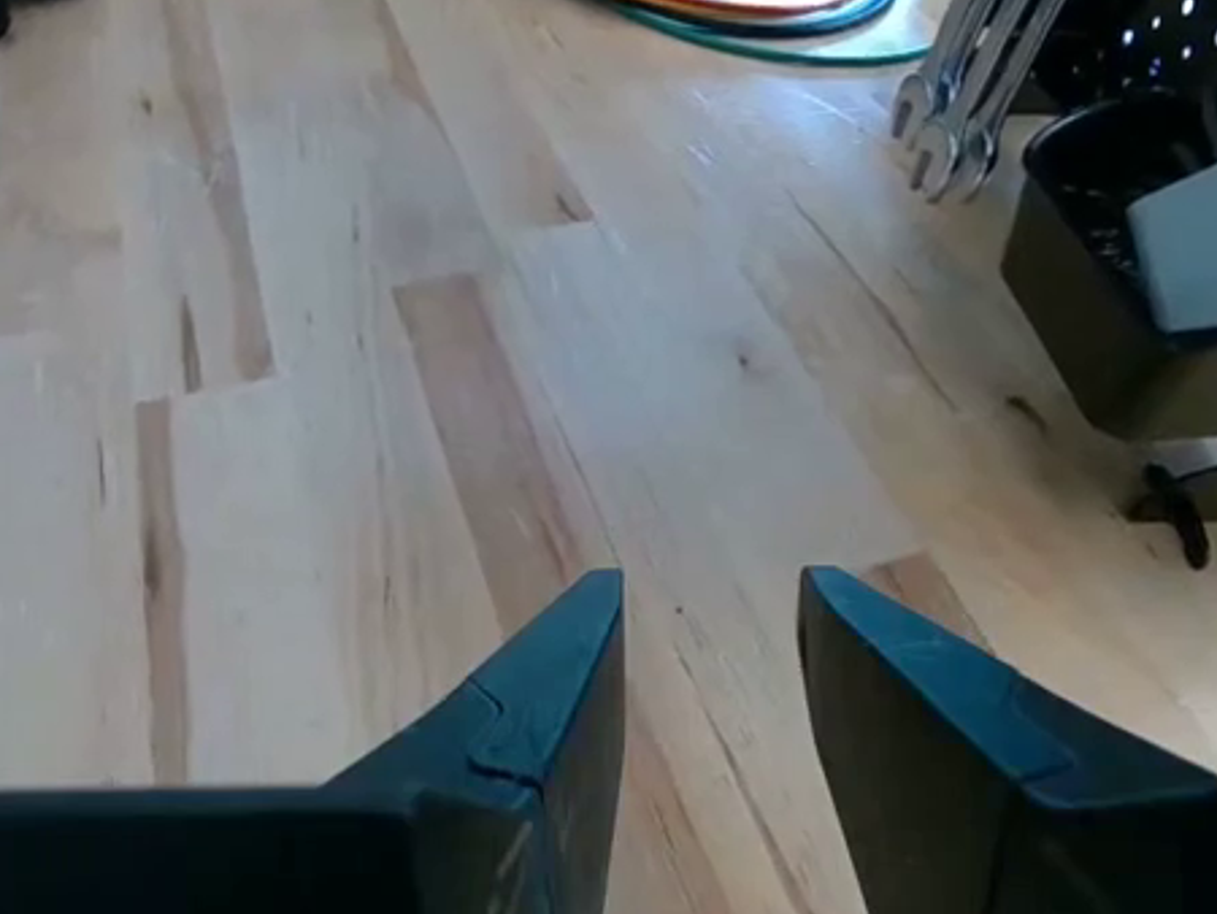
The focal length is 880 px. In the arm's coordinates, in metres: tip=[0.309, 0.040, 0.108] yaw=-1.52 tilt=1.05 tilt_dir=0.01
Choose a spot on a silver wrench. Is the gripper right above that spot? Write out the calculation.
Silver wrench: at (928, 87)
Going straight down, the gripper lands at: (637, 869)
Error right in the picture ~ 0.102 m
Error up in the picture ~ 0.255 m
Picture right, in the arm's axes = (cos(yaw), sin(yaw)) = (cos(-1.52), sin(-1.52)) = (0.051, -0.999)
Picture up, in the arm's axes = (-sin(yaw), cos(yaw)) = (0.999, 0.051)
Move = error right * picture right + error up * picture up = 0.102 * (0.051, -0.999) + 0.255 * (0.999, 0.051) = (0.260, -0.089) m
Target = tip + move = (0.309, 0.040) + (0.260, -0.089) = (0.569, -0.049) m
Distance to move = sqrt(0.260**2 + (-0.089)**2) = 0.275 m
Lined up (within 0.02 m)? 0.275 >= 0.02, so no
